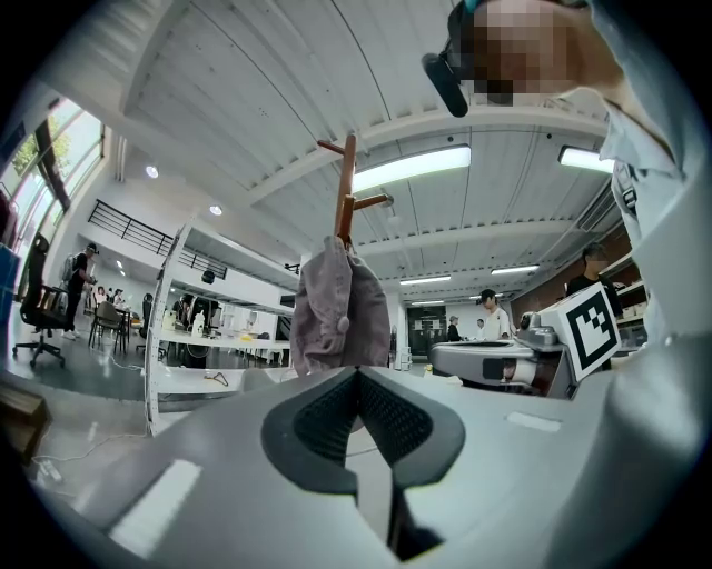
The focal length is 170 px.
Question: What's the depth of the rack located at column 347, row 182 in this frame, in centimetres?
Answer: The depth is 34.8 cm.

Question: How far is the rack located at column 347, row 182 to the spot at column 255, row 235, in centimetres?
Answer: Roughly 395.1 cm.

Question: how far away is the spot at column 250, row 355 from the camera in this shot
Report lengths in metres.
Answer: About 3.999 m from the camera.

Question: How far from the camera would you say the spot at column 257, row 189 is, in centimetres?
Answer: I'd estimate 181.1 cm.

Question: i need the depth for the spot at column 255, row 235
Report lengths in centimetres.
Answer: The camera is 344.5 cm from the spot at column 255, row 235.

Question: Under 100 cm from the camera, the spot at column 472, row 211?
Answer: No

